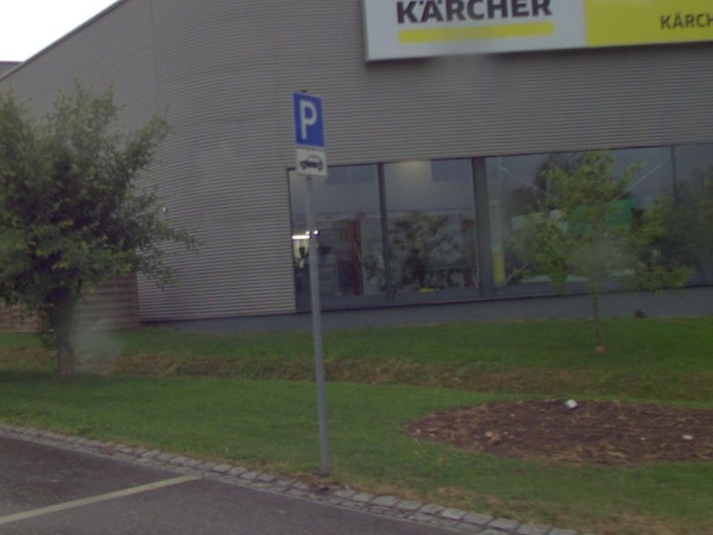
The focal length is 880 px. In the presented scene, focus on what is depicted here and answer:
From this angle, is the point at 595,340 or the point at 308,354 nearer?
the point at 308,354

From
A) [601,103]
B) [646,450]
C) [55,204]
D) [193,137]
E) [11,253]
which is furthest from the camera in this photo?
[601,103]

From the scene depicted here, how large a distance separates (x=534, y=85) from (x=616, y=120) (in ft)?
6.54

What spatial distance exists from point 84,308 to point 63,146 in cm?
232

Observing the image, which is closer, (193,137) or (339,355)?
(339,355)

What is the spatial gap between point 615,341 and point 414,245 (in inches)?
616

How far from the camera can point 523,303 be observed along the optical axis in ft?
66.4

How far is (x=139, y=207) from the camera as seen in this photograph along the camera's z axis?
44.2 ft

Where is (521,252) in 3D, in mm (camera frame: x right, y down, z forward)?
(2683, -233, 15707)

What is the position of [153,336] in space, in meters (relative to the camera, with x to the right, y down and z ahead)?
(-4.42, 1.46, 18.81)

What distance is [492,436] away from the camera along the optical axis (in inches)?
337

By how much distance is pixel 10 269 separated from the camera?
1060cm

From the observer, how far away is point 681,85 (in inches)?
836

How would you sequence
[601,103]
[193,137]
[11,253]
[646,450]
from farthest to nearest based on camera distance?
[601,103]
[193,137]
[11,253]
[646,450]

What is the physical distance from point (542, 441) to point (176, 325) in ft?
41.0

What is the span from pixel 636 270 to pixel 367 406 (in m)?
7.26

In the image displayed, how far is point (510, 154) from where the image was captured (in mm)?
20357

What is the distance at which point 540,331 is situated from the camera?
18227 mm

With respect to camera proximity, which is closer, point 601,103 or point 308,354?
point 308,354

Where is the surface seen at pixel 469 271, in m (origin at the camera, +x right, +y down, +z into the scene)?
(2.41, 0.10, 20.54)

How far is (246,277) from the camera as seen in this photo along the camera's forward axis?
61.8ft

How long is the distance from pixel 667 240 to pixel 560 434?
23.5ft

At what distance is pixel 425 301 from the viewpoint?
19.7 meters
